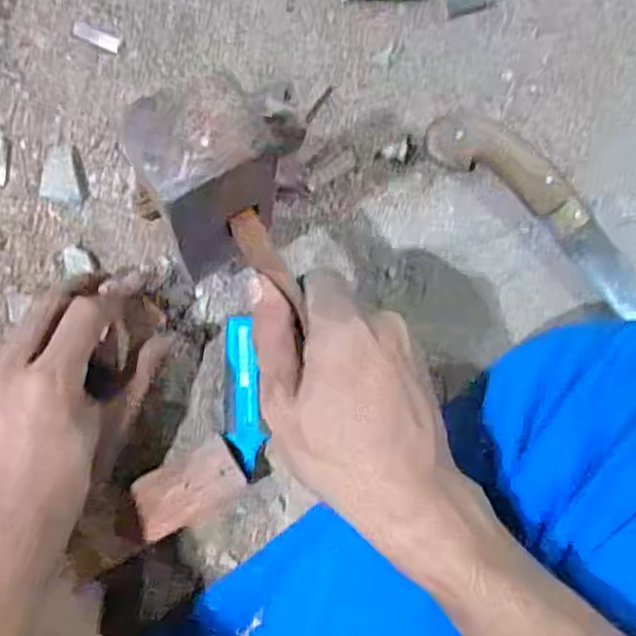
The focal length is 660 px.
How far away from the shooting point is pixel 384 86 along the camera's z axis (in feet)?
1.53

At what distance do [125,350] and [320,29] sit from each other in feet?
0.85

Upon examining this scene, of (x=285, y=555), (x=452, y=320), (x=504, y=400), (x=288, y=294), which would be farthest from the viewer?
(x=452, y=320)

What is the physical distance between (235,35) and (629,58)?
285 mm

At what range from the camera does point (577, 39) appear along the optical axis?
1.624 feet

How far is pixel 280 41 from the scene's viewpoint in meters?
0.46

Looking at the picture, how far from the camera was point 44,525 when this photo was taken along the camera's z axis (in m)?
0.32

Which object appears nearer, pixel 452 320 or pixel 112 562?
pixel 112 562

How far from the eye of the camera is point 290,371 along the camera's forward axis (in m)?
0.29

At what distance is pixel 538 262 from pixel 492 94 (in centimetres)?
12.2

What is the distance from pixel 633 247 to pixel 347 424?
0.30 m

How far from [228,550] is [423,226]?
24.9 centimetres

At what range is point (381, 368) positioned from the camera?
0.921 feet

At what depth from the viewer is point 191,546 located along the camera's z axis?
15.95 inches

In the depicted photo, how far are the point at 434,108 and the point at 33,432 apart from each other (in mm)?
331

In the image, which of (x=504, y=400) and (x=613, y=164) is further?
(x=613, y=164)

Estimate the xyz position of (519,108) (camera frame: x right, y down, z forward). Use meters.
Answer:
(0.140, -0.145, 0.478)

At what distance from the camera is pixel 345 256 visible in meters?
0.44

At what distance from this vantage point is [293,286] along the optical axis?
31.9cm

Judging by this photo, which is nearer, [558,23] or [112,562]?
[112,562]

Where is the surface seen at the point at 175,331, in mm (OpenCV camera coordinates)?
(-91, 9, 419)

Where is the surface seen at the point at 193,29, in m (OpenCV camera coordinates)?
(-0.083, -0.191, 0.454)

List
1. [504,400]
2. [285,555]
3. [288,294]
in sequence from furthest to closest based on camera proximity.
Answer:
[285,555], [504,400], [288,294]
